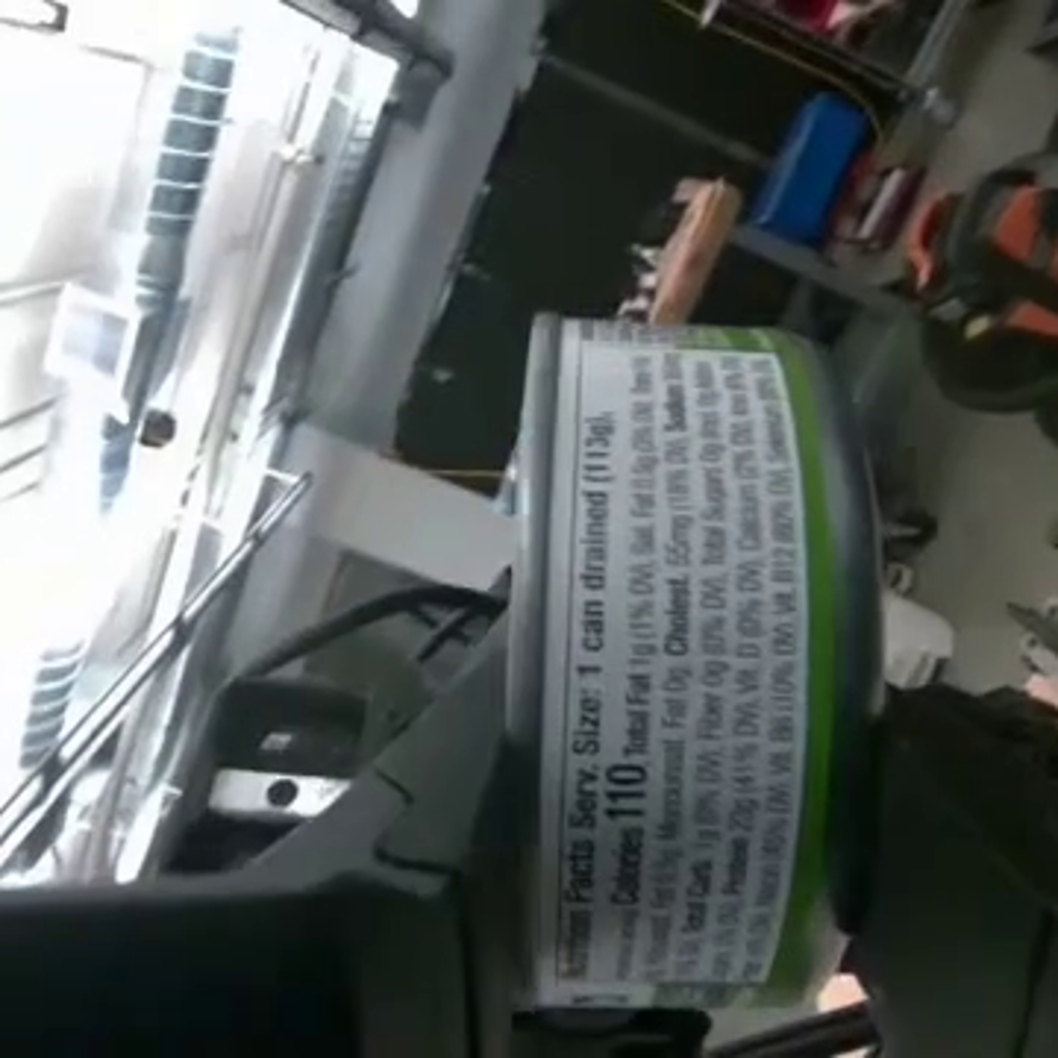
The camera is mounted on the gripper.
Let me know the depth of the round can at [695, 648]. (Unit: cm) 8.2 centimetres
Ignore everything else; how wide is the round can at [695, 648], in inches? 1.3 inches
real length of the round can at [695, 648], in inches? 2.7 inches
